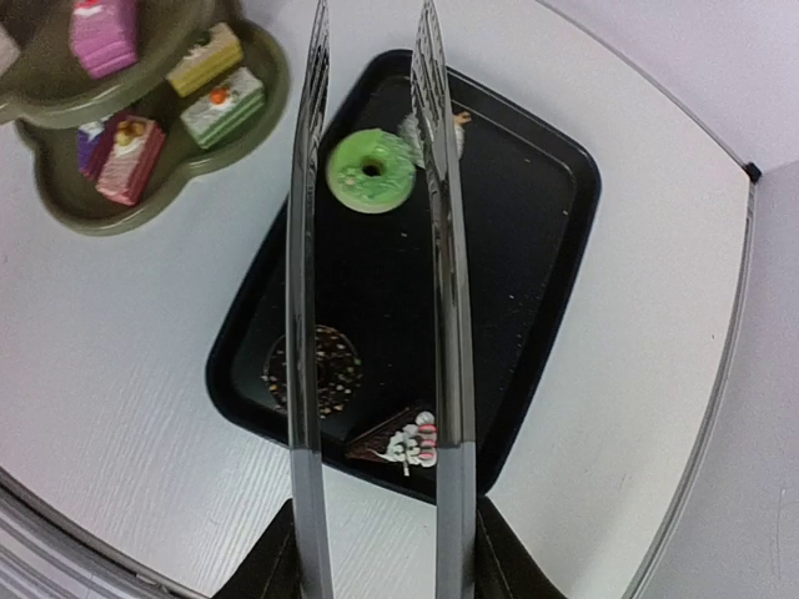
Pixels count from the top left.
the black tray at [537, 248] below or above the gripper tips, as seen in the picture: Above.
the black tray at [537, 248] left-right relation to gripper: Right.
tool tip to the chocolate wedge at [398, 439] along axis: 6.3 inches.
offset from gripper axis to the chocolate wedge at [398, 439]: Right 0.3 inches and down 5.2 inches.
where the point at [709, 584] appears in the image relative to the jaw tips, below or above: Below.
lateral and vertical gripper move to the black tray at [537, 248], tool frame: Right 5.3 inches and down 1.3 inches.
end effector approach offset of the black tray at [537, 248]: 11.3 inches.
